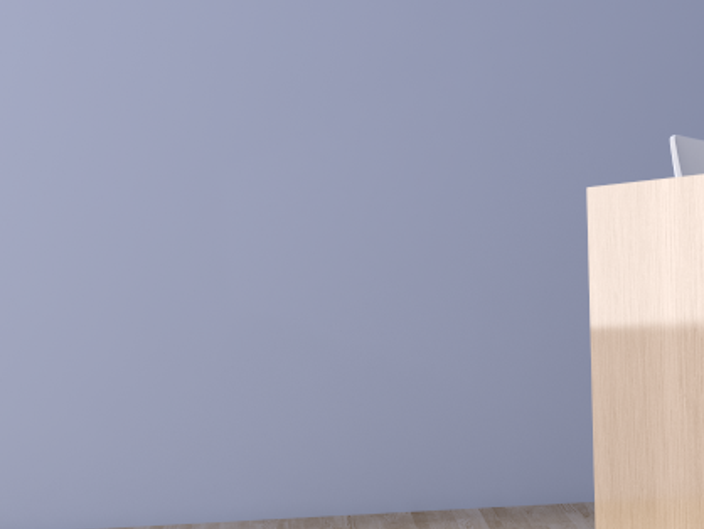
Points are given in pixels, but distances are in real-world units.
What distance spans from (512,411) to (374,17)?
0.98m

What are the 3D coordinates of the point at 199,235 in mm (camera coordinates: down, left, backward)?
(-69, 345, -3482)

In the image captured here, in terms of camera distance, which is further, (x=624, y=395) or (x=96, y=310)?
(x=96, y=310)

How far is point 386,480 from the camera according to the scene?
3.51m

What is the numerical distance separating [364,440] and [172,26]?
1.05 metres

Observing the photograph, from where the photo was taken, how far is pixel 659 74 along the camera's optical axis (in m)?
3.50

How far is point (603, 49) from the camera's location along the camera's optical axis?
349 cm

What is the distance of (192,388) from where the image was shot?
11.5 feet

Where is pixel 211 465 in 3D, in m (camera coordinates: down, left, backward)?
(0.46, 0.32, -3.50)

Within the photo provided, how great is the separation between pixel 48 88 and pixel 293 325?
2.53 ft

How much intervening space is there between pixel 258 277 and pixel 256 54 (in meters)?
0.51

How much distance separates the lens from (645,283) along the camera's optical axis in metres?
1.48

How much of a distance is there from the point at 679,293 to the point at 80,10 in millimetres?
2380

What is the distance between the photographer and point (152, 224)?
348 centimetres

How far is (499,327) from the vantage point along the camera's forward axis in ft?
11.5

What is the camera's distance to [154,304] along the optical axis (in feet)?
11.4

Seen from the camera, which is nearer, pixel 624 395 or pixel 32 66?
pixel 624 395

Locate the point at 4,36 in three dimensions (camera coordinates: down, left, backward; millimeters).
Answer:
(-515, 776, -3457)

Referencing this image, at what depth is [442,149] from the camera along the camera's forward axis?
3.49 metres

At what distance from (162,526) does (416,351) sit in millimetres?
696

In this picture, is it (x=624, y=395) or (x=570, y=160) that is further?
(x=570, y=160)
